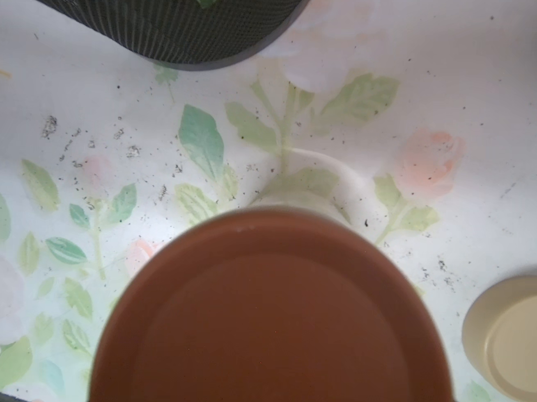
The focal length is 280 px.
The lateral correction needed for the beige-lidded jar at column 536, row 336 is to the right.
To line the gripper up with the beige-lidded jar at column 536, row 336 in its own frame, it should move 18.1 cm right and 6.9 cm down.
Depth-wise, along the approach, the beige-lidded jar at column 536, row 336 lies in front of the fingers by 7.0 cm.
